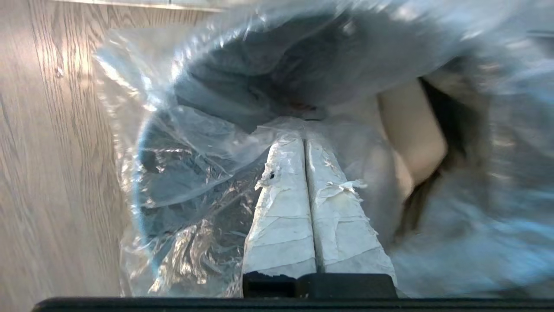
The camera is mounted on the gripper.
Prompt: If you stretched a string from the spot at pixel (16, 159) straight to the spot at pixel (130, 15), how long would it be?
Response: Approximately 19.1 in.

Prompt: Say the depth of the spot at pixel (101, 266).
Response: Approximately 27.0 in.

Prompt: Is the separation between the spot at pixel (59, 40) and the camera under 8.7 in?
Response: No.

Prompt: Let me know the depth of the spot at pixel (57, 167).
Response: Approximately 24.4 in.

Prompt: Any idea how far the spot at pixel (57, 167) is from the spot at pixel (49, 136)?
Response: Approximately 2.8 in.

Prompt: How much distance separates the camera from the spot at pixel (49, 136)?
Response: Approximately 23.5 in.

Prompt: Say how far the spot at pixel (91, 98) is from the spot at pixel (59, 40).
Response: Approximately 4.5 in.

Prompt: Where along the depth axis is the spot at pixel (16, 159), counting from the camera?
Response: Approximately 25.7 in.

